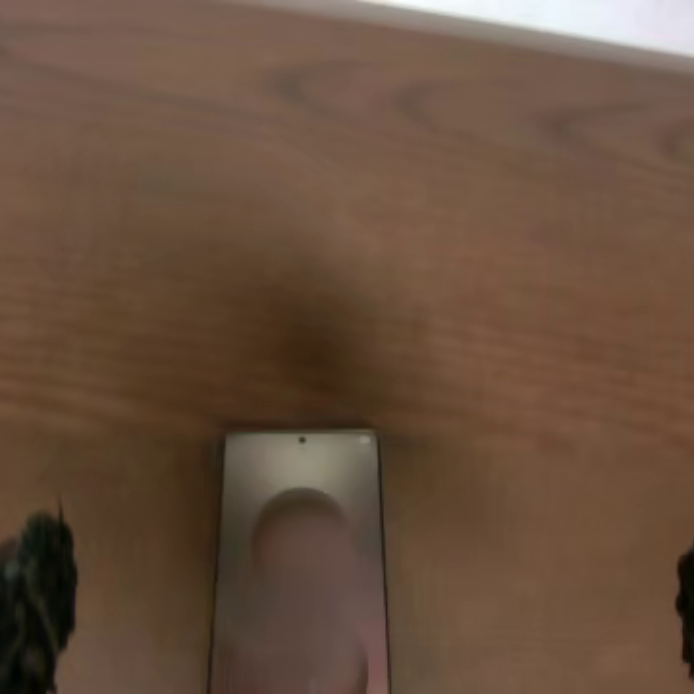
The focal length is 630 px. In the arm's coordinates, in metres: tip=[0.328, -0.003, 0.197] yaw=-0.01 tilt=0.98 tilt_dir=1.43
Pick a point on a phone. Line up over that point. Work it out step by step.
Phone: pixel (303, 560)
Where the gripper would land: (297, 652)
Error right in the picture: about 0.000 m
Error up in the picture: about 0.038 m
Picture right, in the arm's axes = (cos(yaw), sin(yaw)) = (cos(-0.01), sin(-0.01)) = (1.000, -0.010)
Picture up, in the arm's axes = (-sin(yaw), cos(yaw)) = (0.010, 1.000)
Move = error right * picture right + error up * picture up = 0.000 * (1.000, -0.010) + 0.038 * (0.010, 1.000) = (0.000, 0.038) m
New position = tip + move = (0.328, -0.003) + (0.000, 0.038) = (0.328, 0.035) m
Distance to move = sqrt(0.000^2 + 0.038^2) = 0.038 m
Lined up already (within 0.02 m)? 0.038 >= 0.02, so no
